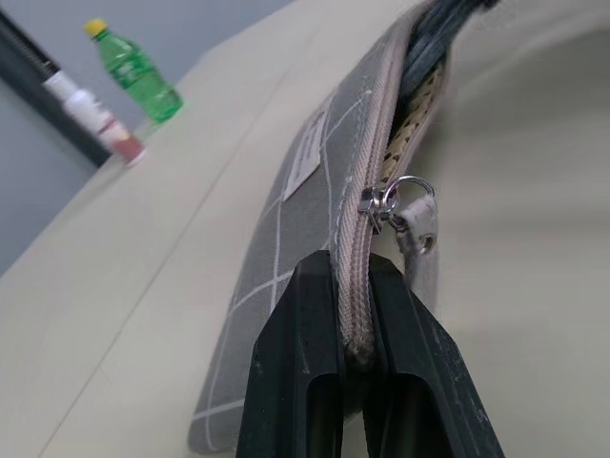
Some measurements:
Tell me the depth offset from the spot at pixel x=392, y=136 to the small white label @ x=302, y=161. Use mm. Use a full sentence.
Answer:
The small white label @ x=302, y=161 is more remote from the camera than the spot at pixel x=392, y=136 by 57 millimetres.
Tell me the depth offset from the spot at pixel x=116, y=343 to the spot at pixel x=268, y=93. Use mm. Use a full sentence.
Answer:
The spot at pixel x=268, y=93 is more remote from the camera than the spot at pixel x=116, y=343 by 166 millimetres.
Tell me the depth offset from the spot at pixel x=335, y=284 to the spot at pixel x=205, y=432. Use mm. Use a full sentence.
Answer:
The spot at pixel x=205, y=432 is more remote from the camera than the spot at pixel x=335, y=284 by 65 millimetres.
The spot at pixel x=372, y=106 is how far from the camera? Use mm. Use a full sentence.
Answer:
By my estimate, the spot at pixel x=372, y=106 is 108 millimetres from the camera.
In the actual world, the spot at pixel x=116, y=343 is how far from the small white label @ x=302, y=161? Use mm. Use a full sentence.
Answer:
The distance from the spot at pixel x=116, y=343 to the small white label @ x=302, y=161 is 170 millimetres.
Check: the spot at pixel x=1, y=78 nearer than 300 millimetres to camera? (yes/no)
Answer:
no
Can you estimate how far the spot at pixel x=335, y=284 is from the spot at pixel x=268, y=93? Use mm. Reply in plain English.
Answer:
Straight-line distance, the spot at pixel x=268, y=93 to the spot at pixel x=335, y=284: 367 millimetres.
